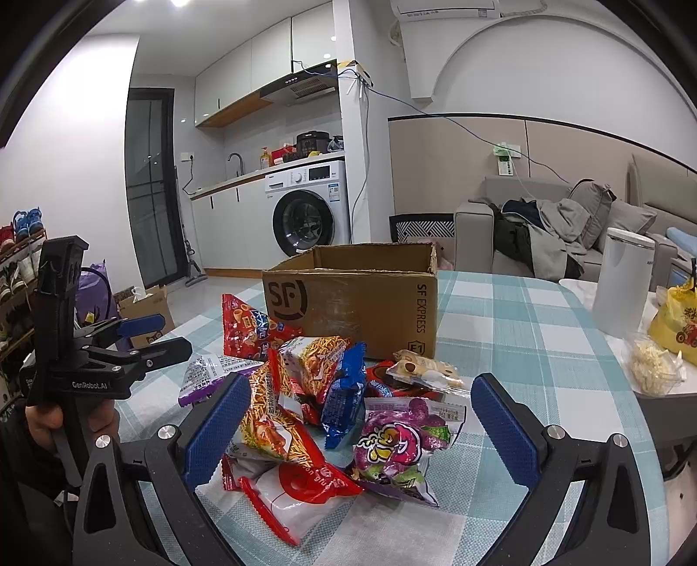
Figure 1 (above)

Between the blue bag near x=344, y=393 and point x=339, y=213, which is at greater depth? point x=339, y=213
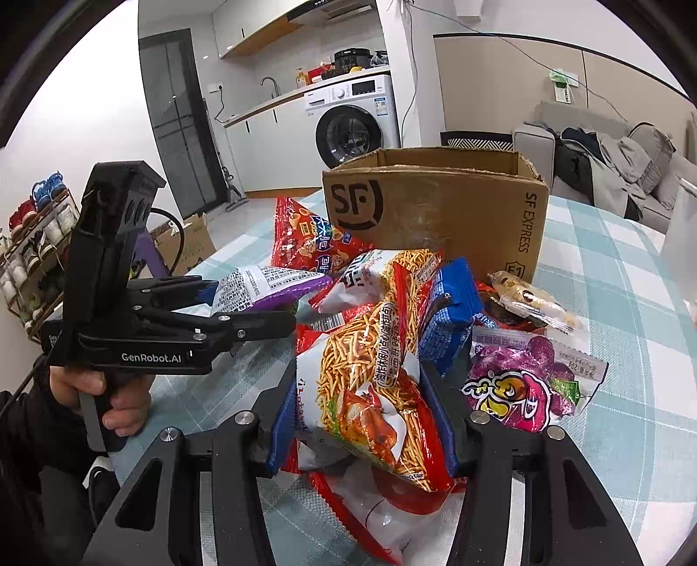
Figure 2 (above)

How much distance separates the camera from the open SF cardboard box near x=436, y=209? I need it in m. 0.22
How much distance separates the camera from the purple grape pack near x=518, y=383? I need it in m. 0.11
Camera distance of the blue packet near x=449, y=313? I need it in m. 0.14
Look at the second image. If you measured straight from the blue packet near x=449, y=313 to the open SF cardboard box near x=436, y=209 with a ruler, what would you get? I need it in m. 0.11
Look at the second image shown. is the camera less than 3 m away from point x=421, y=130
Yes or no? yes
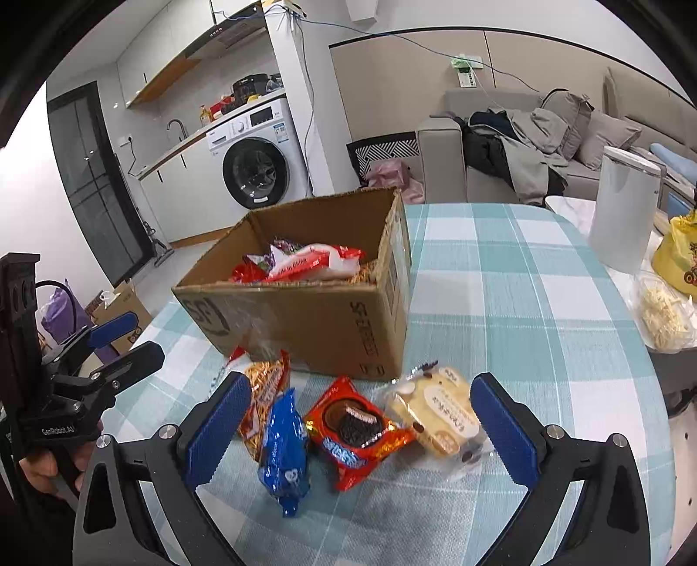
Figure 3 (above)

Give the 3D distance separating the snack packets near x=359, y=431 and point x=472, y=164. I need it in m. 1.22
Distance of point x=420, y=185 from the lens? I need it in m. 1.75
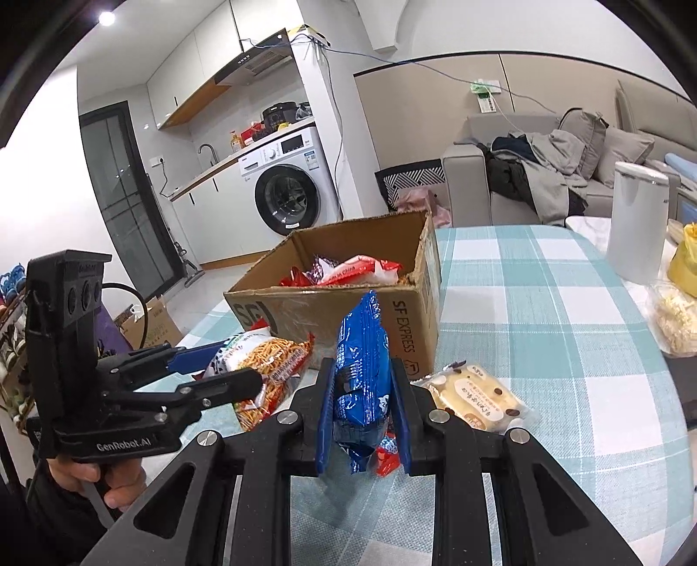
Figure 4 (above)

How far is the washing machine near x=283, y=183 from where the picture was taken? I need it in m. 1.70
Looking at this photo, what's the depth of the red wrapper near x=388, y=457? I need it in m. 0.17
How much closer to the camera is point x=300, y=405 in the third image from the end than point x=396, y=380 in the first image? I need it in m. 0.13
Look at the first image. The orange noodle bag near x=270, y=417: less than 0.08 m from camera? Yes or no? no
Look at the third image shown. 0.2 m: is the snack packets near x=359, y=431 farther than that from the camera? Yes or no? no
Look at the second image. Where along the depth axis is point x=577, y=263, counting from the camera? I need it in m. 0.25
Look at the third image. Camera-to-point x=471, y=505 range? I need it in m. 0.13
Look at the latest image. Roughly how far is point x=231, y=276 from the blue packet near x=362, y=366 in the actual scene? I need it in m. 2.39
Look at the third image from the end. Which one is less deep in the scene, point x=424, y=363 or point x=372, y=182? point x=424, y=363
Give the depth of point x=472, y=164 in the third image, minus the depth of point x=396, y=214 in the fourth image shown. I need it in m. 0.70
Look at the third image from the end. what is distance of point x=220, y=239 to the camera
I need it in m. 1.92
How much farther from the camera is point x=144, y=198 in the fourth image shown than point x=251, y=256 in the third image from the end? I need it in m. 1.57
